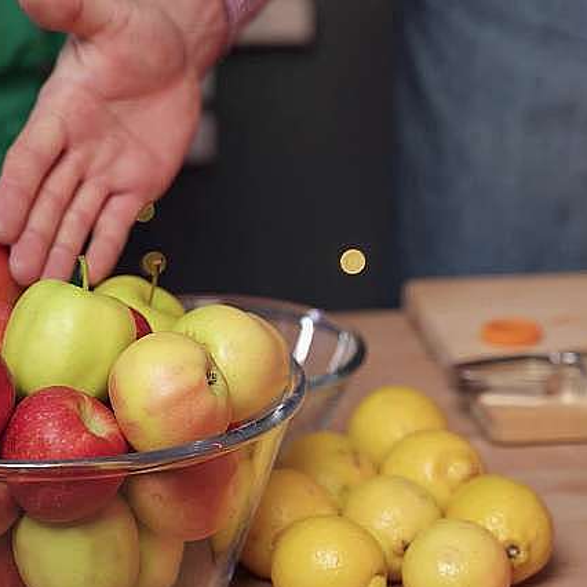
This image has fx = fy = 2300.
[request] In the real world, how wide is the green apple seen at column 65, row 338?
[reply] 0.07 meters
